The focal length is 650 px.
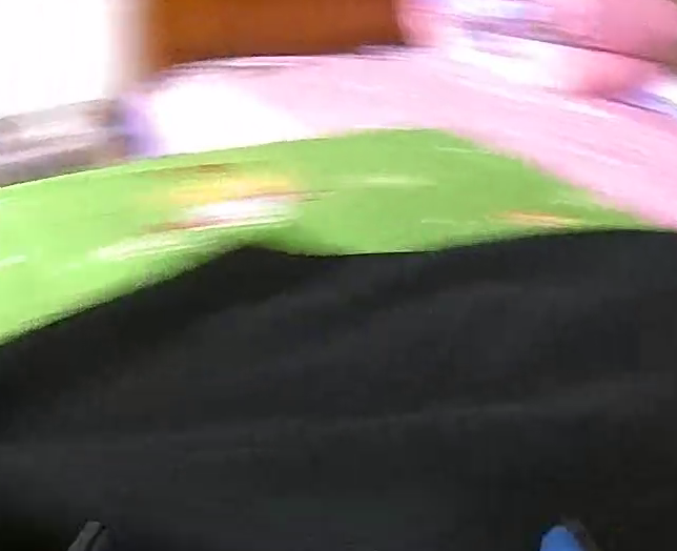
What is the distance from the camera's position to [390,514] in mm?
215

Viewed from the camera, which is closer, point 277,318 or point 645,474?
point 645,474

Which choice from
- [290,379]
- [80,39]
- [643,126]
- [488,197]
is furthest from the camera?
[80,39]

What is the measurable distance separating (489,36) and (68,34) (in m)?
1.020

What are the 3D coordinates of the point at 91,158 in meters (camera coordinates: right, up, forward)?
(-0.484, 0.243, 1.215)

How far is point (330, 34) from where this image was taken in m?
1.622

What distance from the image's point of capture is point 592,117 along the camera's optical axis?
1.251 metres

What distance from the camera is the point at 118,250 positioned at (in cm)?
41.9

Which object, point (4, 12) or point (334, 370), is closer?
point (334, 370)

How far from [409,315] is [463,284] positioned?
49 millimetres

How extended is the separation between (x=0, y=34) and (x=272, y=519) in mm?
1526

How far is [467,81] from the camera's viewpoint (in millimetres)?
1400

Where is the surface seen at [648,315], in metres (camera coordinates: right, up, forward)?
(0.174, -0.018, 0.336)

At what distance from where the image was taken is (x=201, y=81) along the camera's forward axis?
4.206 feet

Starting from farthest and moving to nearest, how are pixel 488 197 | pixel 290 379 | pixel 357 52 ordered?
pixel 357 52 → pixel 488 197 → pixel 290 379

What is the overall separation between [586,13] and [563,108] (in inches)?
10.72

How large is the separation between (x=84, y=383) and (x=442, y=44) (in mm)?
1588

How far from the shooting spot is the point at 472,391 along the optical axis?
28.7cm

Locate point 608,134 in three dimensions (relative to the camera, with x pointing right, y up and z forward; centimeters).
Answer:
(50.8, 28.1, 114.6)

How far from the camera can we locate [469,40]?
1571mm

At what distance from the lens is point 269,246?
357 mm

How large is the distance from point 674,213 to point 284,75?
835 millimetres

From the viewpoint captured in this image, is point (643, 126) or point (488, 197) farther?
point (643, 126)
